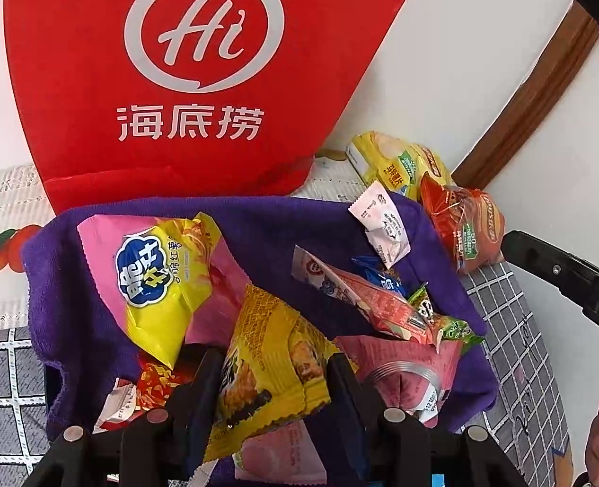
Tell me if the spot at (x=119, y=353) is nearer to the camera than 0.3 m.
yep
Tell me if the spot at (x=347, y=395) is nearer to the camera than 0.16 m.
yep
Tell me if the spot at (x=126, y=314) is nearer to the camera than 0.08 m.
nope
Tell me if the spot at (x=391, y=308) is nearer to the camera than 0.4 m.
yep
Tell me if the spot at (x=77, y=274) is nearer to the camera than 0.08 m.
nope
Tell me if the spot at (x=37, y=323) is nearer to the camera than 0.047 m.
nope
In this image, is the spot at (x=158, y=88) over 0.3 m away from the camera?
nope
Let me check the distance from the spot at (x=77, y=274) to the spot at (x=37, y=323). I need it in m. Round it.
A string stretched from the spot at (x=77, y=274) to the spot at (x=37, y=323) would measure 0.05 m.
